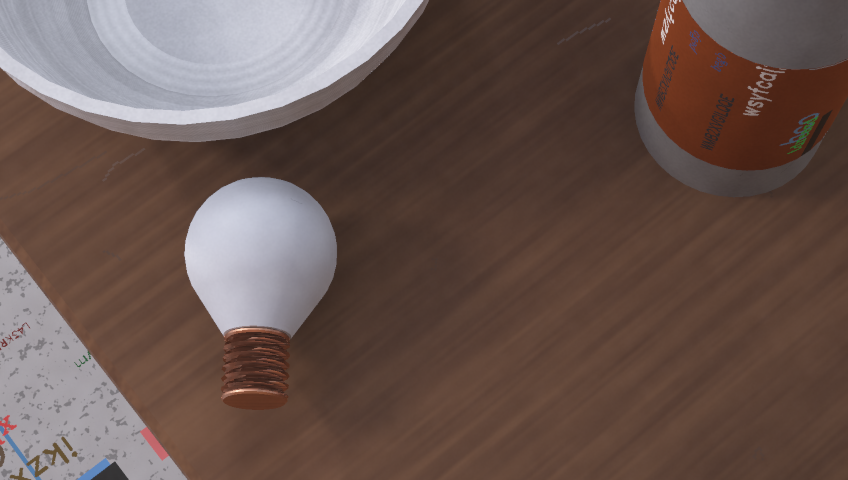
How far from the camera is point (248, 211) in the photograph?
312 millimetres

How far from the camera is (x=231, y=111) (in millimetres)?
305

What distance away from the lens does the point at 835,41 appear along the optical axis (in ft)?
0.921

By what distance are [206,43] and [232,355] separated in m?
0.082

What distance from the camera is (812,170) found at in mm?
349

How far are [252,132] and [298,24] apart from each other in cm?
4.8

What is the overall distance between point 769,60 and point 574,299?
7.6 cm

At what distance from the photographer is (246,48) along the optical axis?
1.170 ft

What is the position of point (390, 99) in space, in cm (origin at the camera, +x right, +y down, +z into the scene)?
(-0.8, -3.2, 35.6)

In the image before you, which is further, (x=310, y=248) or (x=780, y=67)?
(x=310, y=248)

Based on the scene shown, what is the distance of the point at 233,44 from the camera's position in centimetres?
35.7

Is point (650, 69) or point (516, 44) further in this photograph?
point (516, 44)

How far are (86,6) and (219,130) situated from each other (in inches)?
2.74

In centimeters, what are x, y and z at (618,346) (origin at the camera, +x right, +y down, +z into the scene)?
(4.2, 2.3, 33.4)

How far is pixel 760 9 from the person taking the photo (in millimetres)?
277

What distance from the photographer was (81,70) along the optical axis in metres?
0.345
